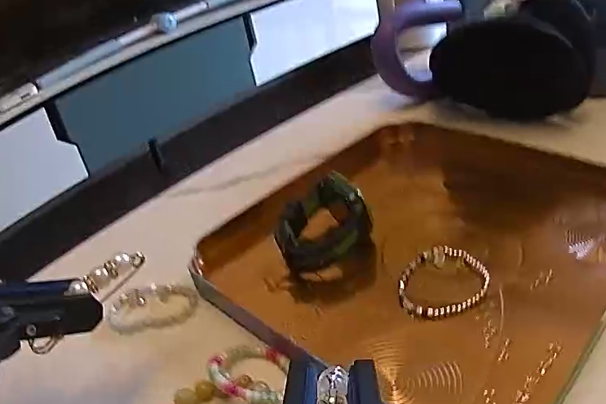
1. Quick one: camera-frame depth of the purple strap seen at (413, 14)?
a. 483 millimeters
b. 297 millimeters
a
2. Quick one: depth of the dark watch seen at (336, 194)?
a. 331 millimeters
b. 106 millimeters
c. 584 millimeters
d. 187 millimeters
a
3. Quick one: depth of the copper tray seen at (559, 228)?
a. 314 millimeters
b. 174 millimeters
a
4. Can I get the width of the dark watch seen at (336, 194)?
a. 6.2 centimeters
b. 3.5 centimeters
a
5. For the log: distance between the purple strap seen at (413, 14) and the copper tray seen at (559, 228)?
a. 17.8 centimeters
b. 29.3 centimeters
b
